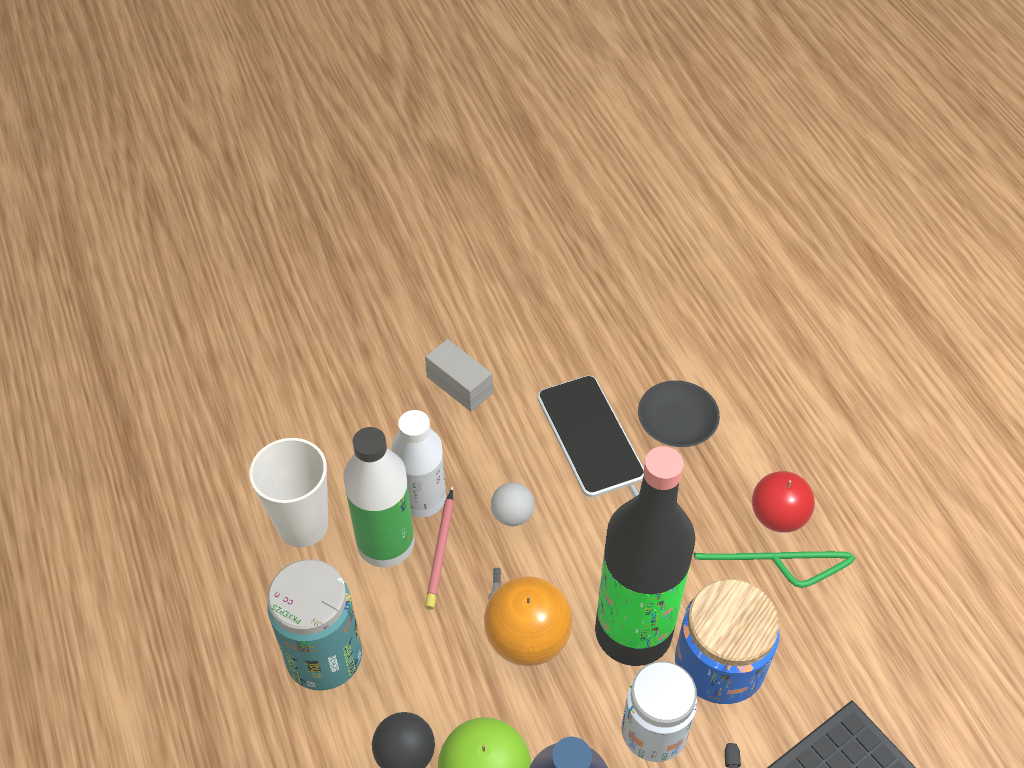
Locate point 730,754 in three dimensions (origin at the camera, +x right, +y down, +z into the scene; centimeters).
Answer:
(19.9, 33.8, 113.8)

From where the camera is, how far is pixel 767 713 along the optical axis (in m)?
1.17

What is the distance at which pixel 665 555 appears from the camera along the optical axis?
3.418 ft

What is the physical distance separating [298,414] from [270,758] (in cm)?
38.6

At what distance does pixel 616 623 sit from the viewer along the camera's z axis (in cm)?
114.4

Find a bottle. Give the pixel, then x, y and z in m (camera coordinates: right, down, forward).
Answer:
(645, 566), at (0.112, 0.153, 1.047)

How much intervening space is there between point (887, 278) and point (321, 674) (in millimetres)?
814

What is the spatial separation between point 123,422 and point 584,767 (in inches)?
27.15

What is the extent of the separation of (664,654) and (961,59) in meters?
1.00

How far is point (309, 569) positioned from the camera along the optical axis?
3.644 feet

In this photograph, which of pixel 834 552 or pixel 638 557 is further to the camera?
pixel 834 552

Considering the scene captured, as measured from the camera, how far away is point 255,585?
1.25 meters

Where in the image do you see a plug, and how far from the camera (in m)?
[732, 755], 1.138 m

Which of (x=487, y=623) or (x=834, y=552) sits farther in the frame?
(x=834, y=552)

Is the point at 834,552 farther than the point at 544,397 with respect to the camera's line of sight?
No

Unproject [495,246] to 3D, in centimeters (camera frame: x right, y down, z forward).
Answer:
(-2.0, -16.8, 152.4)

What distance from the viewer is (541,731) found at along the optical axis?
1161mm

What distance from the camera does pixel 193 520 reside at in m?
1.29

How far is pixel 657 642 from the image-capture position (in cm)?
116.6
